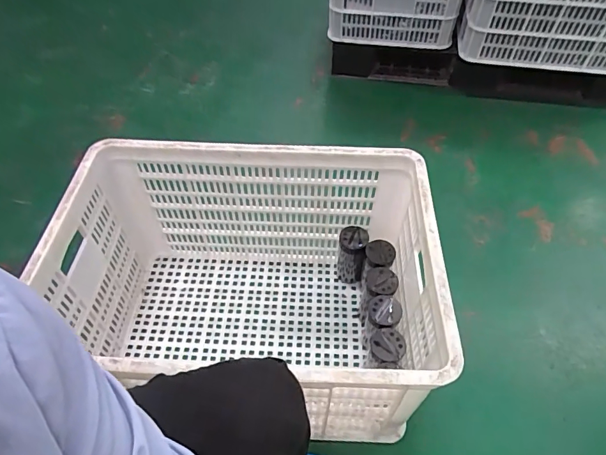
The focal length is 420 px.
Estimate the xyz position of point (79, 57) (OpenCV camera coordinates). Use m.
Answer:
(-0.658, -0.501, 1.242)

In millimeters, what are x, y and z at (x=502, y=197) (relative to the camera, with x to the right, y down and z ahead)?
(531, -80, 1119)

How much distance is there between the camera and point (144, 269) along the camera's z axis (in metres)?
0.948

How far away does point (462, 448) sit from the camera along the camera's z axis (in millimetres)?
789

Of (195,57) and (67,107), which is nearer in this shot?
(67,107)

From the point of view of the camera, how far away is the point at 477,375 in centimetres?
85.6

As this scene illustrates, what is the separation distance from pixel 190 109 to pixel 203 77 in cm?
10.8

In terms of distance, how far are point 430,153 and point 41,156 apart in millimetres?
1108

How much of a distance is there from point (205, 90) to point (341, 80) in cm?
42.3

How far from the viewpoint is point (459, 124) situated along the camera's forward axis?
125.6cm

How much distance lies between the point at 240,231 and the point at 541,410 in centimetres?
70.1

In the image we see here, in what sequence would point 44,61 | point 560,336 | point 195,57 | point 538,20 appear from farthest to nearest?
point 195,57
point 44,61
point 538,20
point 560,336

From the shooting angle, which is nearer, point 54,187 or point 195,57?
point 54,187

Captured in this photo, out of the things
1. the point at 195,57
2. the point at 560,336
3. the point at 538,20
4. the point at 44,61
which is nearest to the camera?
the point at 560,336

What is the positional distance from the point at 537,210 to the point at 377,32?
673mm

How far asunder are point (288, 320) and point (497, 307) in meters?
0.457

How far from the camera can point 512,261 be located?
3.291 ft

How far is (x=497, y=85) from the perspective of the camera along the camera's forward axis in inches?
51.54

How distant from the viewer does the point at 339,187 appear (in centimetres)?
82.1

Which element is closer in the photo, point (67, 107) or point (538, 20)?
point (538, 20)

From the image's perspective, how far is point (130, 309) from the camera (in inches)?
35.00

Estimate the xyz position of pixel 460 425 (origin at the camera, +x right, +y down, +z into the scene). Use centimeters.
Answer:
(30.4, 38.1, 81.3)

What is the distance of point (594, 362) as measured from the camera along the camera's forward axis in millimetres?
855
